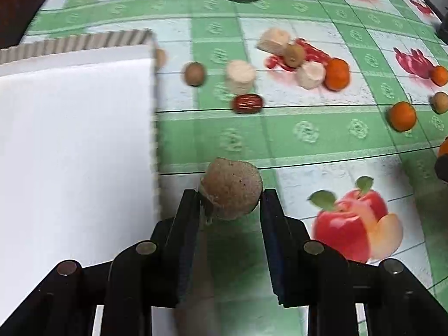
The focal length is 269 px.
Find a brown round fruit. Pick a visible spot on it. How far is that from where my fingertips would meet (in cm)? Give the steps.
Where the fingertips would meet: pixel (228, 197), depth: about 13.1 cm
Brown round fruit: pixel (231, 192), depth: about 11.1 cm
Ahead = object depth - fingertip depth = 11.1 - 13.1 = -2.0 cm
Right of the fingertips: about 0.1 cm
Down from the fingertips: about -0.8 cm
Straight-line distance = sqrt(ahead^2 + right^2 + down^2) = sqrt((-2.0)^2 + 0.1^2 + (-0.8)^2) = 2.2 cm
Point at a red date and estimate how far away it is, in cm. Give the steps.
Pixel: (247, 103)
Edges: (231, 103), (263, 103)
Span in pixels = 263 - 231 = 32 px
Physical span: about 2.8 cm
Depth = focal length * physical span / span in pixels = 269 * 2.8 / 32 = 23.5 cm
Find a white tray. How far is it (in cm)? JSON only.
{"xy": [54, 147], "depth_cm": 19.5}
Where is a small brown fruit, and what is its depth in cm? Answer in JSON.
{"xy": [439, 102], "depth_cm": 25.9}
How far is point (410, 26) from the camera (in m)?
0.379
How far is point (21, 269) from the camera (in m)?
0.137
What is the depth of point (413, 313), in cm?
4.4
